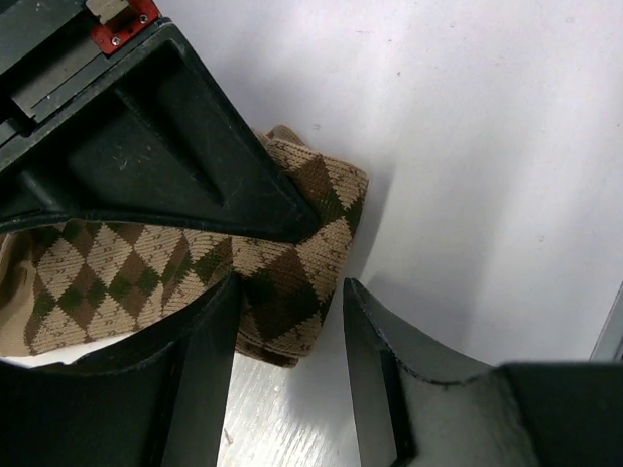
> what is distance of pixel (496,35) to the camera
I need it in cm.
17.7 centimetres
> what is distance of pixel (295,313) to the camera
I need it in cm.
15.9 centimetres
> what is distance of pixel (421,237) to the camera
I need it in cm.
16.6 centimetres
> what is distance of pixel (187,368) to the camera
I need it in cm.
8.3 centimetres
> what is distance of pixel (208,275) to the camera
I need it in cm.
17.6 centimetres
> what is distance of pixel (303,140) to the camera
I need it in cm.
19.5 centimetres
